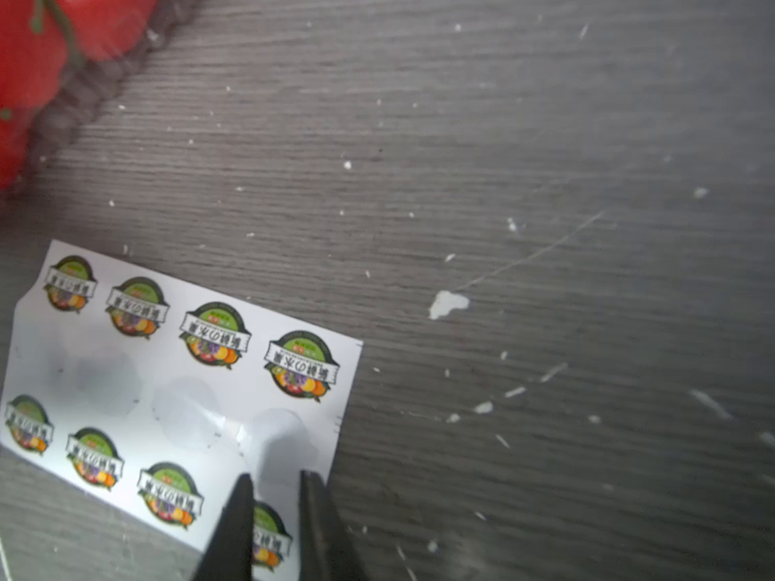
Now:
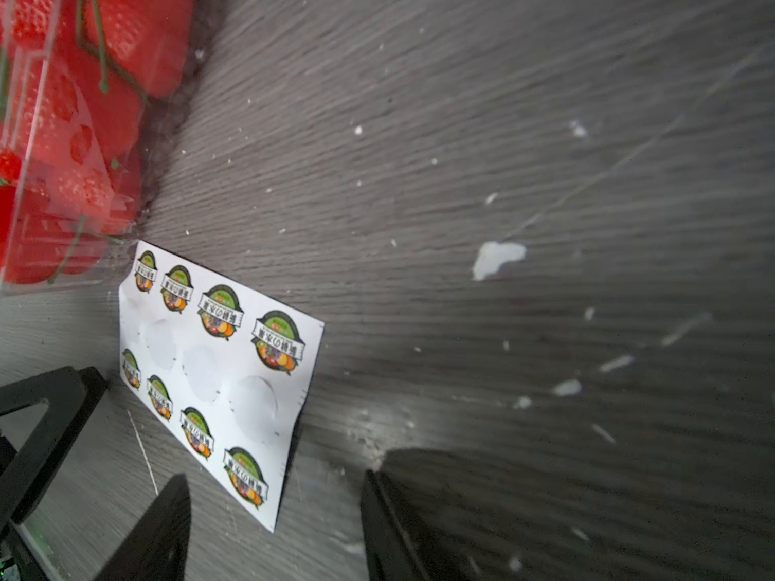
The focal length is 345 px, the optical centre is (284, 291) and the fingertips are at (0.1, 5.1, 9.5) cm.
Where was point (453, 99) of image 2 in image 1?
[432, 171]
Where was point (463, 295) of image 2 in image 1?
[420, 329]
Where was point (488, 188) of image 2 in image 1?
[449, 248]
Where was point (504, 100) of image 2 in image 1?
[469, 186]
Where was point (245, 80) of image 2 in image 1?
[226, 65]
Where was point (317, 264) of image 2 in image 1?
[287, 276]
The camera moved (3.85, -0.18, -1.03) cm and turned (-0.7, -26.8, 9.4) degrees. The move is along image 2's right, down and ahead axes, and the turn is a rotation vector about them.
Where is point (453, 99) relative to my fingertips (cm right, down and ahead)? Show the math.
Match in image 1: (432, 171)
Lens distortion: small
Without the rotation = (432, 171) rotated by (0.7, 26.8, -9.4) degrees = (659, 68)
Disparity in x = 659 - 453 = 206 px
Pixels from centre = 659 - 284 = 375 px
Depth = (focal length * move right - pixels from centre * move ahead) / disparity = (345 * 3.85 - 375 * (-1.03)) / 206 = (1328.25 - (-386.25)) / 206 = 1714.5 / 206 = 8.3 cm
Right of the camera: about 4.1 cm
Down from the camera: about -4.4 cm
Offset = (right, down, depth) - fingertips = (4.1, -4.4, 8.3) - (0.1, 5.1, 9.5) = (4.0, -9.5, -1.2) cm
Between the fingers? no
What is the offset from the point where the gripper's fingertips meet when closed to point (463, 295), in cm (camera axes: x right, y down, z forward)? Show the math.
Match in image 1: (420, 329)
Lens distortion: small
Without the rotation = (420, 329) rotated by (0.7, 26.8, -9.4) degrees = (677, 290)
Disparity in x = 677 - 463 = 214 px
Pixels from centre = 677 - 284 = 393 px
Depth = (focal length * move right - pixels from centre * move ahead) / disparity = (345 * 3.85 - 393 * (-1.03)) / 214 = (1328.25 - (-404.79)) / 214 = 1733.04 / 214 = 8.1 cm
Right of the camera = (x - centre x) * depth / focal length = (463 - 284) * 8.1 / 345 = 4.2 cm
Down from the camera = (y - centre y) * depth / focal length = (295 - 291) * 8.1 / 345 = 0.1 cm
Offset = (right, down, depth) - fingertips = (4.2, 0.1, 8.1) - (0.1, 5.1, 9.5) = (4.1, -5.0, -1.4) cm
Between the fingers? no
